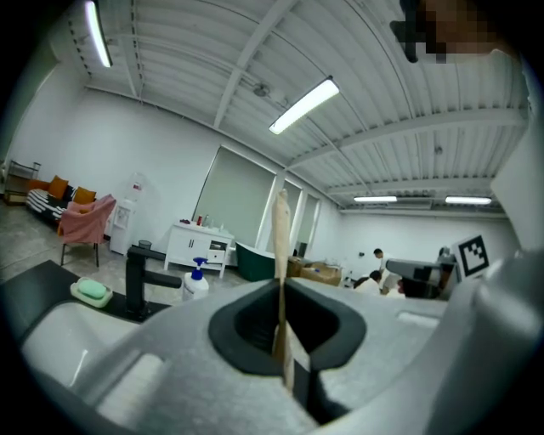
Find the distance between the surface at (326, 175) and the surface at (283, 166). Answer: 1.17 metres.
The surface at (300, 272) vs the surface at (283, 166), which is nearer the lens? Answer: The surface at (300, 272).
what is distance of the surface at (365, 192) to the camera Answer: 3.25 metres.
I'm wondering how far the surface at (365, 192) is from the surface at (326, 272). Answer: 2.53 metres.
